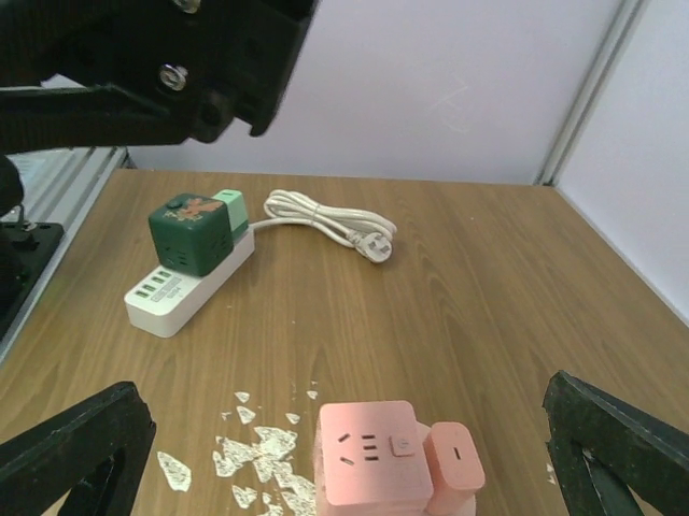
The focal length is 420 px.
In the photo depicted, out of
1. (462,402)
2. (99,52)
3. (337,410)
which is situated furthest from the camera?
(462,402)

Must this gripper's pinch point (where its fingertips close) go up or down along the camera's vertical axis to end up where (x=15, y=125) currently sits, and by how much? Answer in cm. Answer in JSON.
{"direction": "up", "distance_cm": 5.8}

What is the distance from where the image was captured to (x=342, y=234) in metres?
0.52

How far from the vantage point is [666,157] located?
54.3cm

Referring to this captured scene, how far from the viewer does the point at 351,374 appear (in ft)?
1.25

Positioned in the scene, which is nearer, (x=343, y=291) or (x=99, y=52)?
(x=99, y=52)

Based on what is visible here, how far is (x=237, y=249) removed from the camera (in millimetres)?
455

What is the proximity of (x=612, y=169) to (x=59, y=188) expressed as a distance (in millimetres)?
786

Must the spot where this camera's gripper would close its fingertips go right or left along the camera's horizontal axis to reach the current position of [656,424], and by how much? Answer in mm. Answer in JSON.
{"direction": "right", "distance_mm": 52}

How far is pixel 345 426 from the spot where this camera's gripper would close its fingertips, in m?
0.17

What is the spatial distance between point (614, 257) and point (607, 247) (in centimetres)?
2.2

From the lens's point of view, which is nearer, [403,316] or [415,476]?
[415,476]

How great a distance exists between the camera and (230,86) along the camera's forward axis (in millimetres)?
130

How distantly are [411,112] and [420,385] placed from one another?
45.3 centimetres

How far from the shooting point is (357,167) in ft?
2.36

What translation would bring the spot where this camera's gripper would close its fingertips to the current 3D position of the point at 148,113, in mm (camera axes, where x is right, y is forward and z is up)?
(-54, 18, 73)

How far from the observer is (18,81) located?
0.250 ft

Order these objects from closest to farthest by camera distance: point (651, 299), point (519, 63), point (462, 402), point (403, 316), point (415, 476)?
point (415, 476)
point (462, 402)
point (403, 316)
point (651, 299)
point (519, 63)

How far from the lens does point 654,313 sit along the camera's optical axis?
0.50 metres

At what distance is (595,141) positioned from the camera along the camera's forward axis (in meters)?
0.67

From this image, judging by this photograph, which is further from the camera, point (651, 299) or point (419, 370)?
point (651, 299)

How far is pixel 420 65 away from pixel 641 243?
1.330 feet

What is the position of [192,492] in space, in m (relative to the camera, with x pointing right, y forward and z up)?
(-0.107, 0.291, -0.163)

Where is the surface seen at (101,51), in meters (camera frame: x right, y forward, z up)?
(-0.065, 0.111, 0.055)

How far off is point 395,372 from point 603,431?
324mm

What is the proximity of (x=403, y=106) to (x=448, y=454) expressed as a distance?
54.0 cm

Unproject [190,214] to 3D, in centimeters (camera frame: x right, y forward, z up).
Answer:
(-14.2, 38.3, 4.1)
